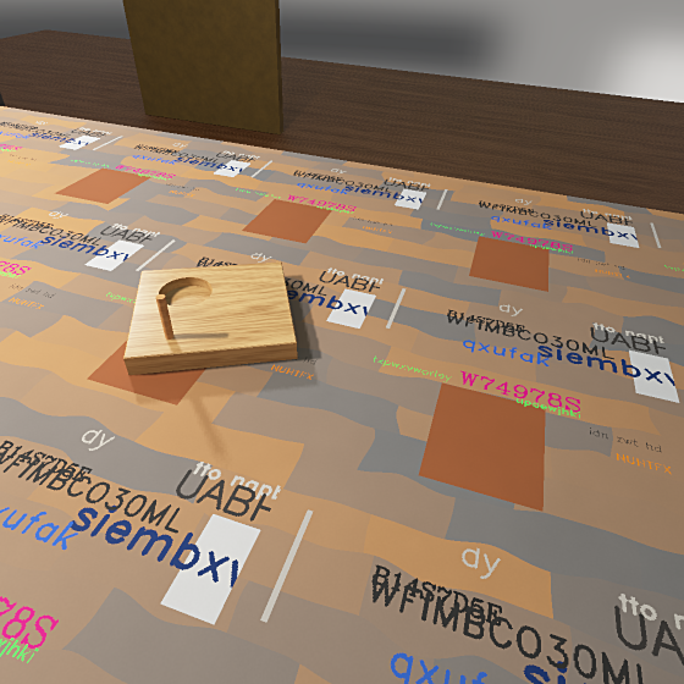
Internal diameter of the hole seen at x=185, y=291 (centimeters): 2.9
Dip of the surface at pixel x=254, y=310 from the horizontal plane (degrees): 0
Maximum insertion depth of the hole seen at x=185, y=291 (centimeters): 0.6
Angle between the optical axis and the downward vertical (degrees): 50
